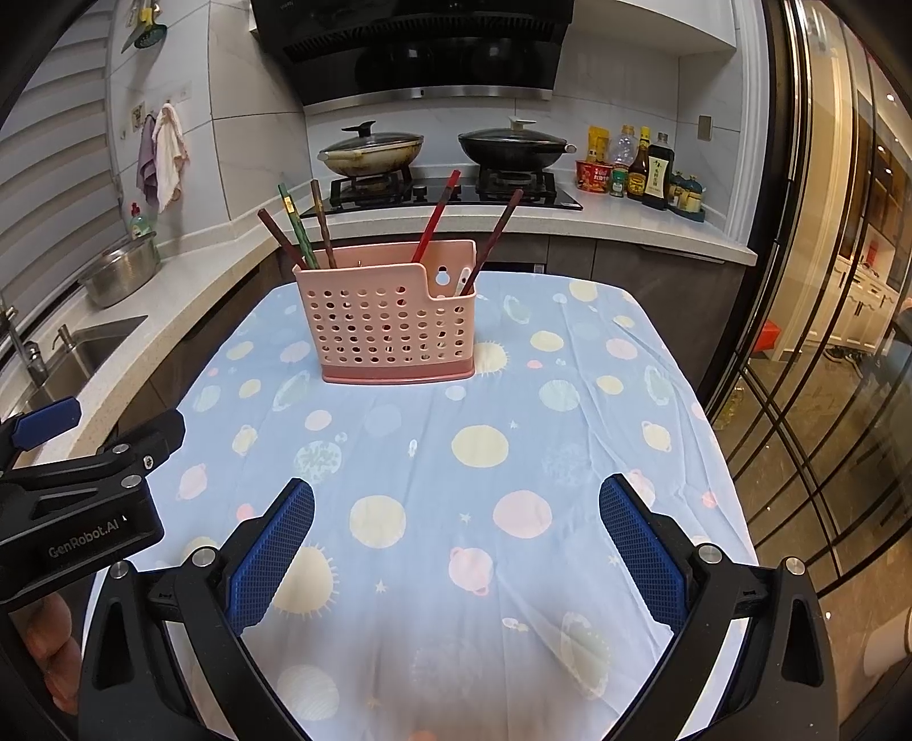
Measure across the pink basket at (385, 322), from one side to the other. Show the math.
Real size ~ 15.9 cm
Opposite edges: (383, 244), (390, 383)
Size in pixels = sqrt((390 - 383)**2 + (383 - 244)**2) = 139 px
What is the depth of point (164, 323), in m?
0.438
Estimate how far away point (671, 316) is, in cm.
87.7
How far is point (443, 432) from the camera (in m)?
0.350
